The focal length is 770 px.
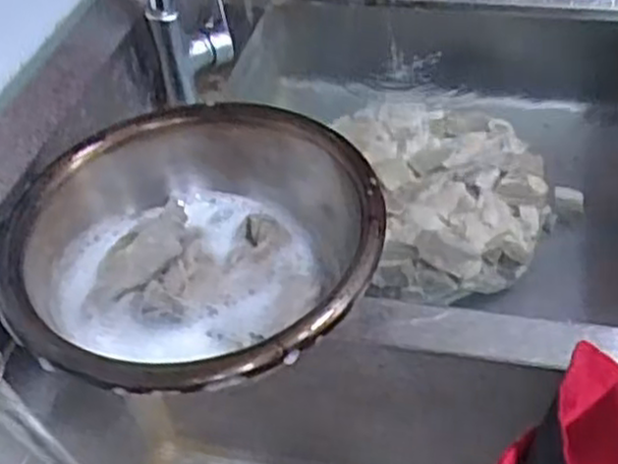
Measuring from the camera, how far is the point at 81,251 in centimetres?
72.4

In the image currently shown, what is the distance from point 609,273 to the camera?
135.5 cm

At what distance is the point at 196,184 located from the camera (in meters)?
0.767

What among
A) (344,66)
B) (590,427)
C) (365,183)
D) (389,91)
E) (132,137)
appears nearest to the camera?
(590,427)

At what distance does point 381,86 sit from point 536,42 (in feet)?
0.914

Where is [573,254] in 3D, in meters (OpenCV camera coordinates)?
(0.311, 0.026, 0.905)

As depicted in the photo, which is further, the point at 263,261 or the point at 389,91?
the point at 389,91

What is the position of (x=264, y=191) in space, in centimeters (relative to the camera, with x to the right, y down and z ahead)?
(-4.3, -4.0, 76.3)

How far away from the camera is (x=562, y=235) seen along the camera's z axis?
91.5 cm

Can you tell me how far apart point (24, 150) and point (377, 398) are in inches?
15.56

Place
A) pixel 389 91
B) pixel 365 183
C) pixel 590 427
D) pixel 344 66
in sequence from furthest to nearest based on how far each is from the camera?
pixel 344 66 → pixel 389 91 → pixel 365 183 → pixel 590 427

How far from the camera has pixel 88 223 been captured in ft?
2.375

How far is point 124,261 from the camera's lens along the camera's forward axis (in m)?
0.669

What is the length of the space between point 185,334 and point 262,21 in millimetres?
568

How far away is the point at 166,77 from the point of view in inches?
35.24

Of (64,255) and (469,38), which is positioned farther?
(469,38)

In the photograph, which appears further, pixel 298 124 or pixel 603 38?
pixel 603 38

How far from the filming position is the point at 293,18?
109.8 cm

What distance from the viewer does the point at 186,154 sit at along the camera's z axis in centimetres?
74.8

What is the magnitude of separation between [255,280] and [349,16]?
1.757ft

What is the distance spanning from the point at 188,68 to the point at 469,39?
431mm

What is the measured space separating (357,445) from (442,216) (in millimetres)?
264

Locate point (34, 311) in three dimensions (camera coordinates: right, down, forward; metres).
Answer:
(-0.211, 0.061, 0.602)
